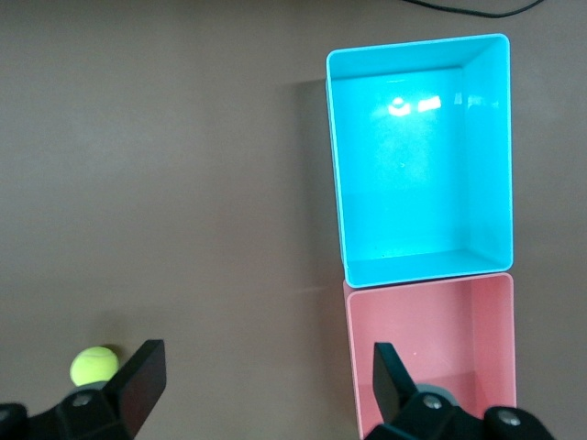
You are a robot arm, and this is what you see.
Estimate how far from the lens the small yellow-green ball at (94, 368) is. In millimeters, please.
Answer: Its depth is about 557 mm.
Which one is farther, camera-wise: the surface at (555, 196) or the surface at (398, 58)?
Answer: The surface at (555, 196) is deeper.
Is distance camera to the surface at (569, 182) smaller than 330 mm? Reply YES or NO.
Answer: NO
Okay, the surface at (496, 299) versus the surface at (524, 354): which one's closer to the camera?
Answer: the surface at (496, 299)
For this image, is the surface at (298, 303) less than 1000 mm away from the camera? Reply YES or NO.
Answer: YES
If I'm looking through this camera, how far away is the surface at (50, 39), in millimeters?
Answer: It's roughly 535 mm from the lens.
